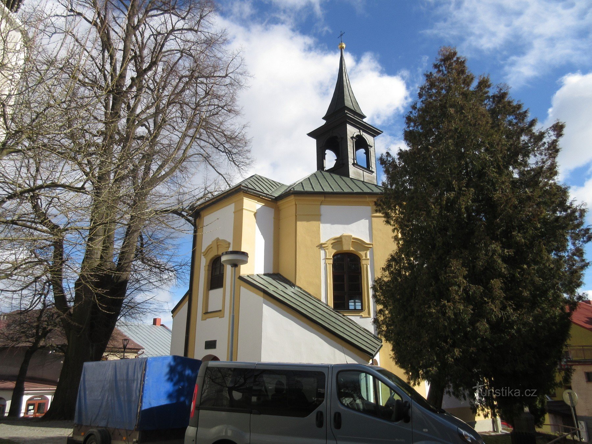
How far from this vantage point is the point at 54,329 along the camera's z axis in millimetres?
21094

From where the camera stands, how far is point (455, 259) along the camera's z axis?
8.48m

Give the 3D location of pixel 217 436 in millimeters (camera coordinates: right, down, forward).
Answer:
(-1185, 3248, 6680)

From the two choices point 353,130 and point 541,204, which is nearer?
point 541,204

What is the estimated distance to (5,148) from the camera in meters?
5.80

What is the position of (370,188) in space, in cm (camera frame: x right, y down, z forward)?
(259, -115, 1537)

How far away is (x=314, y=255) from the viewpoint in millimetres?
14227

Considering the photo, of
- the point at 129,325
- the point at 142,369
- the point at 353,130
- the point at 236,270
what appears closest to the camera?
the point at 142,369

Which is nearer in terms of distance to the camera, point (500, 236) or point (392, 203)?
point (500, 236)

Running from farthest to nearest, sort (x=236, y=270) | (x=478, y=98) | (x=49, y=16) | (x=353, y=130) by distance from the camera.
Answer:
(x=353, y=130)
(x=236, y=270)
(x=478, y=98)
(x=49, y=16)

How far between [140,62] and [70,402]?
35.0ft

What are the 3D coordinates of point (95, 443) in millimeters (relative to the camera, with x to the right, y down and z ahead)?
(-3756, 4144, 8281)

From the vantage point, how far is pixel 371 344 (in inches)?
475

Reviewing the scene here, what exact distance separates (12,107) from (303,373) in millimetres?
5450

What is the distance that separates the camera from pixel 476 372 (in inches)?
323

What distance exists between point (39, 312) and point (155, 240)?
47.5 feet

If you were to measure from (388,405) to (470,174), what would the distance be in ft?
17.5

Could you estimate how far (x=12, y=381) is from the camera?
3019 centimetres

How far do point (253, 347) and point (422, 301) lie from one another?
5227mm

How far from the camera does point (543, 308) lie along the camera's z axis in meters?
8.15

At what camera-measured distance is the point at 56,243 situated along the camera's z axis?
24.5 ft

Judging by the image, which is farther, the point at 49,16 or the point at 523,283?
the point at 523,283

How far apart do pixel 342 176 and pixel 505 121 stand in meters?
7.38
